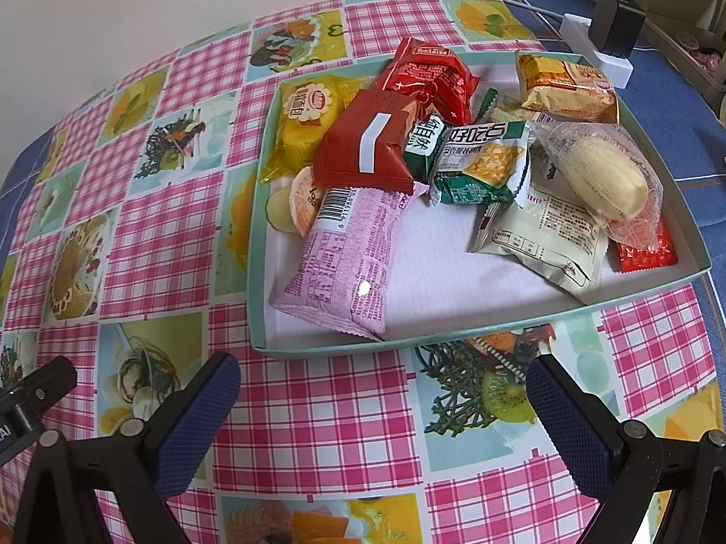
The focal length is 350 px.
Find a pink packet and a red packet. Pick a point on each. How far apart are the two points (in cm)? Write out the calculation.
Pink packet: pixel (338, 287), depth: about 17.2 cm
Red packet: pixel (428, 73), depth: about 22.7 cm
Gap across the image: about 16.0 cm
Depth gap = 22.7 - 17.2 = 5.5 cm
Distance = sqrt(gap across the image^2 + depth gap^2) = sqrt(16.0^2 + 5.5^2) = 16.9 cm
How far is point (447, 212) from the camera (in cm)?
22.0
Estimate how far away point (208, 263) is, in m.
0.229
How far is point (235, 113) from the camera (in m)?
0.305
